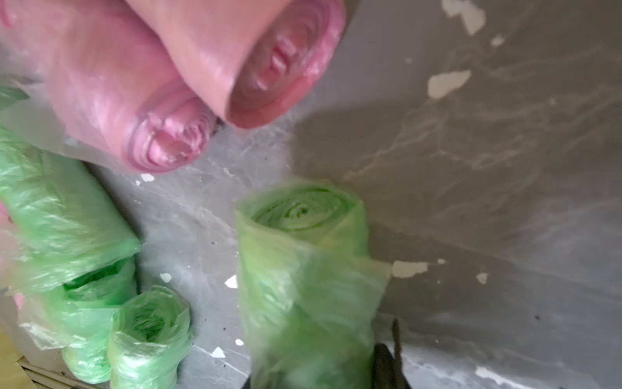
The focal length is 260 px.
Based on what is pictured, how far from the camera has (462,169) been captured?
0.070 metres

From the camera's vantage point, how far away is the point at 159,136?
0.261 ft

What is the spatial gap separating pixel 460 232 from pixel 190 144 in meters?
0.088

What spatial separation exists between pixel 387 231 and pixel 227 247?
75mm

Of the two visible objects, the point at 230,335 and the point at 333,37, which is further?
the point at 230,335

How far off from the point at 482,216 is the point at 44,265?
0.582 ft

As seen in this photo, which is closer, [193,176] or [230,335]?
[193,176]

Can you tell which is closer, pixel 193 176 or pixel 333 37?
pixel 333 37

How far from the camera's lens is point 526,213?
0.067 m

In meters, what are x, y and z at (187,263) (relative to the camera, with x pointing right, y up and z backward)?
(-0.066, -0.035, -0.142)

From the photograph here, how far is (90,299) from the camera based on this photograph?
134 millimetres

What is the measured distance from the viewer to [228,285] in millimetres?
133

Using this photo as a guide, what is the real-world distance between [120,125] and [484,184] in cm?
10.2

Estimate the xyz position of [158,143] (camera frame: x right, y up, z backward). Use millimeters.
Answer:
(-45, 14, -80)

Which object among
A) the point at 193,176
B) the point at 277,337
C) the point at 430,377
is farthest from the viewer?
the point at 193,176

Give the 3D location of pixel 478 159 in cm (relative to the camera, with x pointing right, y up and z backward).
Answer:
(4.4, 0.8, -6.8)

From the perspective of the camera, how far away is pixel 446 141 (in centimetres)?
7.0

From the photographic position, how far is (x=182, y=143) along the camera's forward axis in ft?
0.277

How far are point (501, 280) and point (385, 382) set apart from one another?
44mm

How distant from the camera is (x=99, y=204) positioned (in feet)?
0.439

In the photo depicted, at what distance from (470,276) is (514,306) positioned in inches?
0.58

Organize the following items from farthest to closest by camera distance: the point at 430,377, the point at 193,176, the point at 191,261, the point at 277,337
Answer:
1. the point at 191,261
2. the point at 193,176
3. the point at 430,377
4. the point at 277,337

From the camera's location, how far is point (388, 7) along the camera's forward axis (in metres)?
0.067
